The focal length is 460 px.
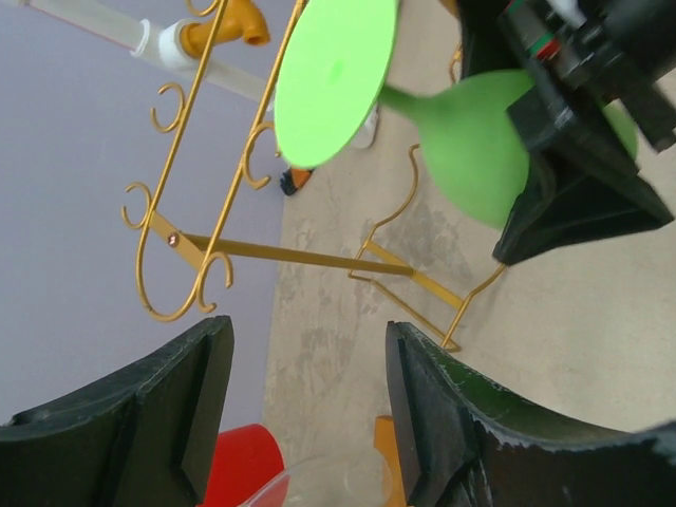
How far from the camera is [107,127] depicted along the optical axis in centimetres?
55.2

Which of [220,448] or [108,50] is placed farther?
[108,50]

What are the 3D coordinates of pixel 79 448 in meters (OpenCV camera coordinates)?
(-0.039, 0.030, 0.068)

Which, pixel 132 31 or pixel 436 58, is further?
pixel 436 58

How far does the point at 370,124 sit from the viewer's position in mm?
608

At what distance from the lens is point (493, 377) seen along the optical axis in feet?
1.535

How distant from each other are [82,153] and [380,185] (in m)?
0.369

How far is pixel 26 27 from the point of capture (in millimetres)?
492

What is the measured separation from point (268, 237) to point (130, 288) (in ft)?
0.742

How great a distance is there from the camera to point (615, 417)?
0.391 m

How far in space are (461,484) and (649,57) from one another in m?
0.161

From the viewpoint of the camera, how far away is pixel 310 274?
26.56 inches

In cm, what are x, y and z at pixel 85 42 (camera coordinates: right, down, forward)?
(-30.1, -25.0, 53.2)

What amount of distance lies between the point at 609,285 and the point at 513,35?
1.064 feet

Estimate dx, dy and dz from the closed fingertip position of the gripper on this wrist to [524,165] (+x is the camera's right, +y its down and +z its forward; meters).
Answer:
(0.091, -0.064, 0.051)

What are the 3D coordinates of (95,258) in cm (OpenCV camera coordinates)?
(-29.5, 0.6, 54.6)

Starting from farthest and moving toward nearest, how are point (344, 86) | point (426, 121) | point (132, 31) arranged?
point (132, 31) → point (426, 121) → point (344, 86)

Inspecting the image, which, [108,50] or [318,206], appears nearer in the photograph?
[108,50]

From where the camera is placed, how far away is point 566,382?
421 millimetres

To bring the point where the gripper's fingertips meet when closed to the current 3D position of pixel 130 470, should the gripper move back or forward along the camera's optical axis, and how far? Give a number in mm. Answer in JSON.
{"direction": "back", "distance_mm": 64}

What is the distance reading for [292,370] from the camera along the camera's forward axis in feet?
2.211

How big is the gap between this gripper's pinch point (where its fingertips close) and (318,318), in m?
0.508

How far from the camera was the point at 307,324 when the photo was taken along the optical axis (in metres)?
0.663

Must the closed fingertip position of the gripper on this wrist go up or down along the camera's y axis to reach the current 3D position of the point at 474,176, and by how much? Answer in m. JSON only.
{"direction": "up", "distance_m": 0.060}

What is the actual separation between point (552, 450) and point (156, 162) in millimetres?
619

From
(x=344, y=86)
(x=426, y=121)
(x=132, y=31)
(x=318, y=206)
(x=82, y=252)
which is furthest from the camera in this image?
(x=318, y=206)

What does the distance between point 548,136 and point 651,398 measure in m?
0.344
